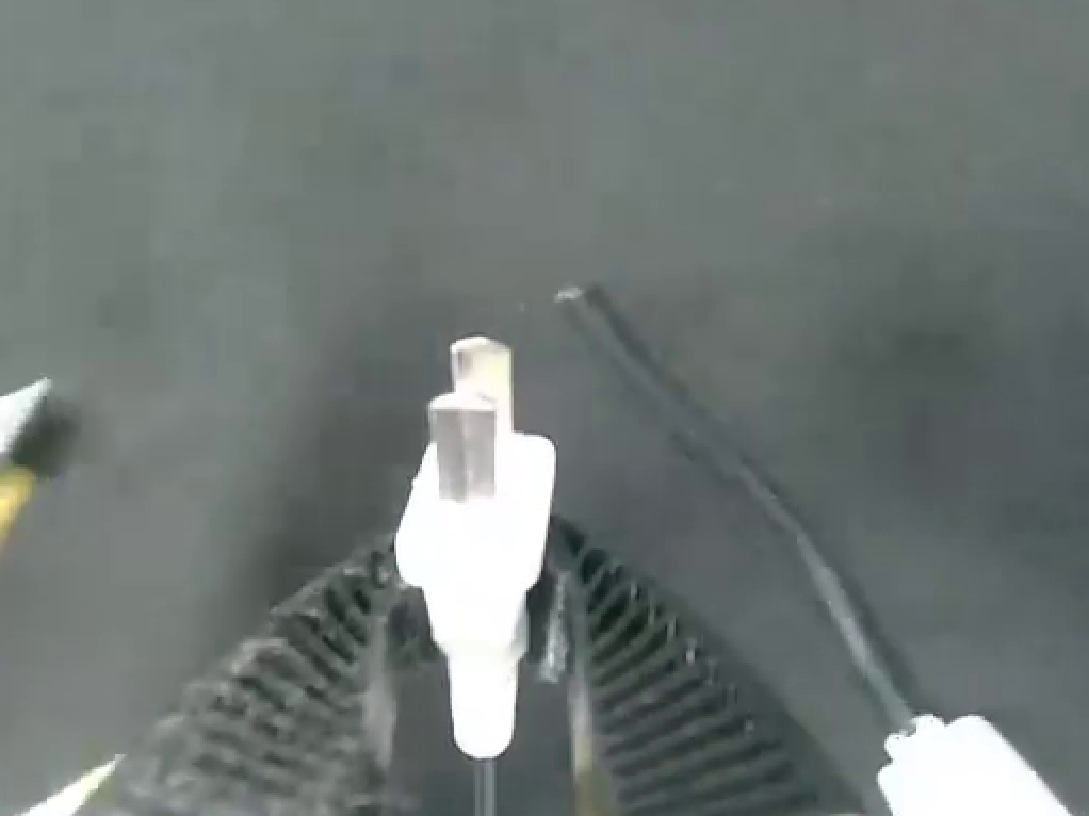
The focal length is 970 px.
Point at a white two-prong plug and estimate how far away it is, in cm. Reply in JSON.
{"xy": [478, 497], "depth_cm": 10.9}
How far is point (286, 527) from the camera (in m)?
0.23
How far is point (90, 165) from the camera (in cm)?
22.0
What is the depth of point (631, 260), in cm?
21.2
